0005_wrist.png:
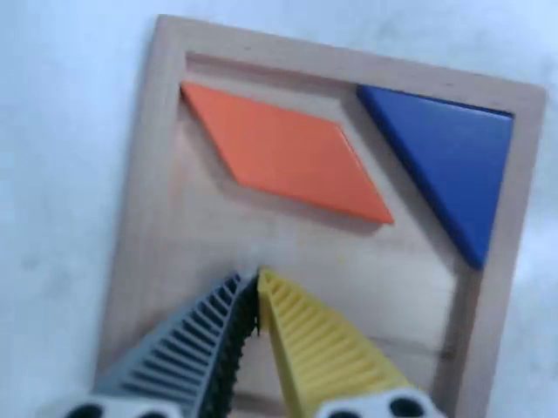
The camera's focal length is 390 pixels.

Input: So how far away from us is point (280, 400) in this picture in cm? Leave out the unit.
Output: 13.0
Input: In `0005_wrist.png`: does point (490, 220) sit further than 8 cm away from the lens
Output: Yes.
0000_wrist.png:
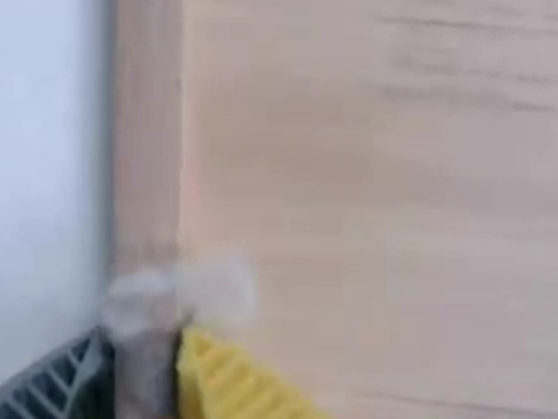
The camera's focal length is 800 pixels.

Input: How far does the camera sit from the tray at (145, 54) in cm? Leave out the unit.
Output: 11.3
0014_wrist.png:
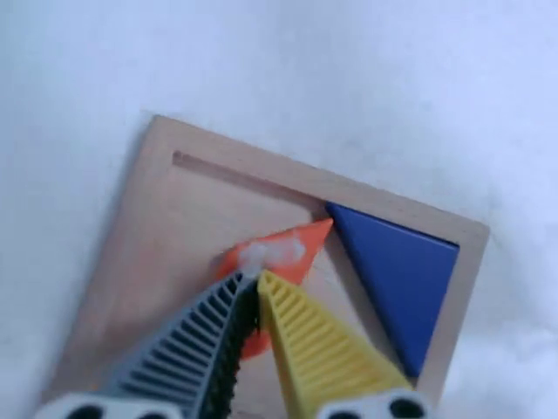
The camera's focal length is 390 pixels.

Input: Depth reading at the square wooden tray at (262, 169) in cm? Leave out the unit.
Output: 13.3
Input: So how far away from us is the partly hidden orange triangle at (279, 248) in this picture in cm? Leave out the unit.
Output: 12.7
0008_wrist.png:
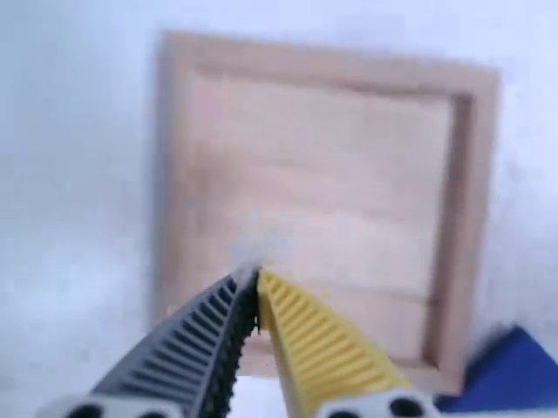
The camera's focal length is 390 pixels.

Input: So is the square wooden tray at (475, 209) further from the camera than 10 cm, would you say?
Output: Yes.
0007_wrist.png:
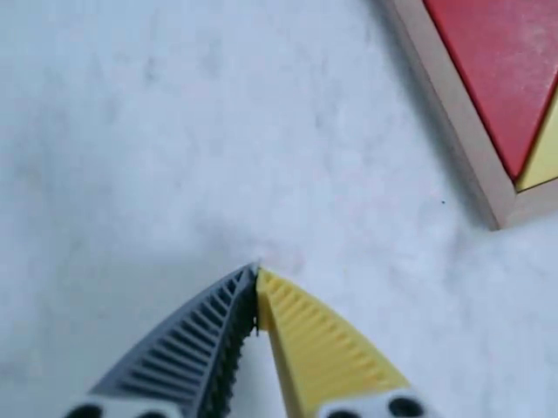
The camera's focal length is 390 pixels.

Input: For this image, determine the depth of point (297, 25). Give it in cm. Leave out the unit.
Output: 15.0
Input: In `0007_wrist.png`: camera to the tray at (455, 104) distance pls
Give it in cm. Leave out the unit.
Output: 13.6
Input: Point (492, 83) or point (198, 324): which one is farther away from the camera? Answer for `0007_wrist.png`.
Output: point (492, 83)
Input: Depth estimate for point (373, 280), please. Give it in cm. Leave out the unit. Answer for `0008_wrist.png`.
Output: 15.9
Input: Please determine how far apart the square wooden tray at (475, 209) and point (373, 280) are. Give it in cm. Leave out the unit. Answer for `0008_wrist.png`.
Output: 4.9
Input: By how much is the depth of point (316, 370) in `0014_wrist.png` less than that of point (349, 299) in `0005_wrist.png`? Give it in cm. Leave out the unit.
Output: 4.2
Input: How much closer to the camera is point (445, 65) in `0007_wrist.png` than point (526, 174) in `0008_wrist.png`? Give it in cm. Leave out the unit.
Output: 2.1
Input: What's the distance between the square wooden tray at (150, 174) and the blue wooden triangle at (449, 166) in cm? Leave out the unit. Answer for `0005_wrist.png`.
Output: 9.4
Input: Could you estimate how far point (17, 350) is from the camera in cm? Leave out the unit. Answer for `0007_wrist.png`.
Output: 14.6
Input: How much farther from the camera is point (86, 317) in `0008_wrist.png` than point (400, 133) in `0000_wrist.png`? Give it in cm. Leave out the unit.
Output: 3.7
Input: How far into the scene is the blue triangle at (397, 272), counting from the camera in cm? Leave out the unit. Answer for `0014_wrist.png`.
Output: 13.4
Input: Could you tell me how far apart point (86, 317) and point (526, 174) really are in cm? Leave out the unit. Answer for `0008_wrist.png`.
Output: 18.3
